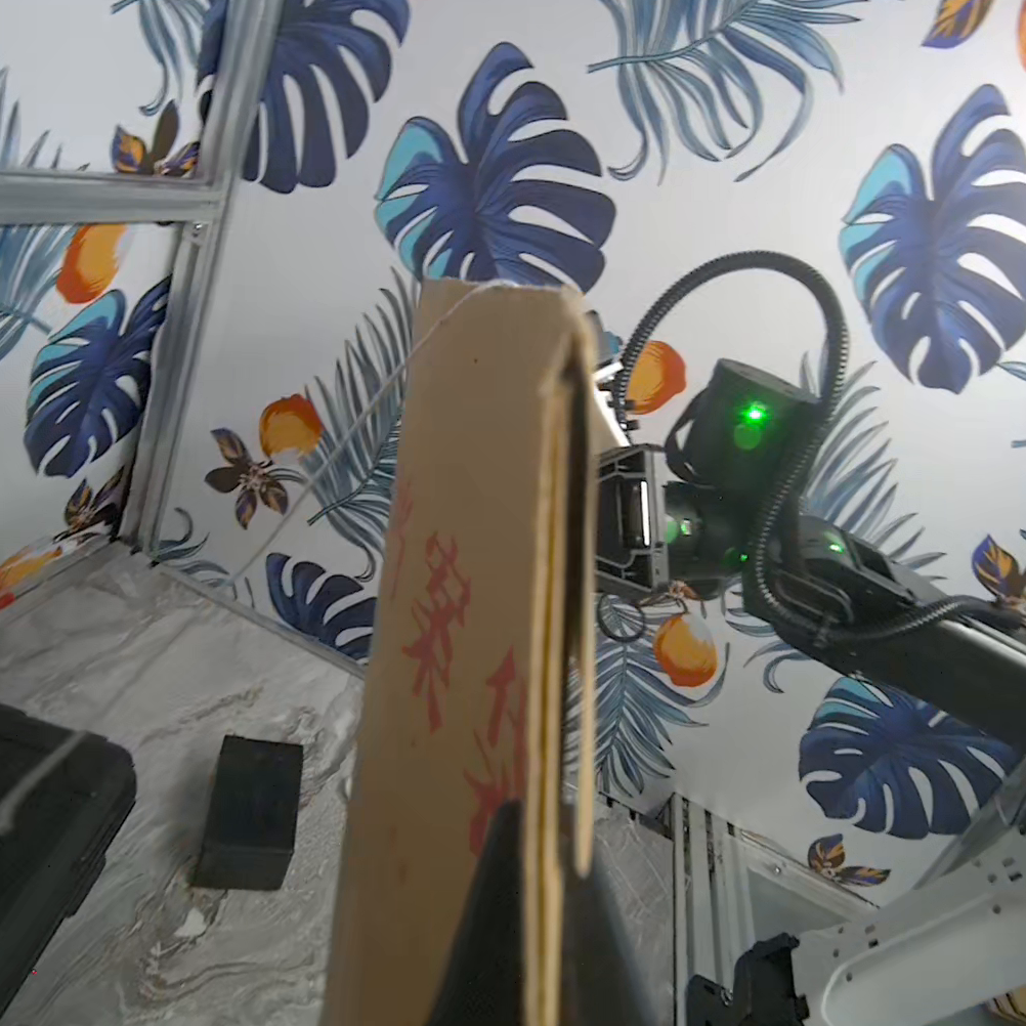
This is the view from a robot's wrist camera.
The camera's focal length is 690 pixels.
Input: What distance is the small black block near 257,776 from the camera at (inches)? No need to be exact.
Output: 23 inches.
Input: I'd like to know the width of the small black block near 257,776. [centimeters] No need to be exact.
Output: 7 centimeters.
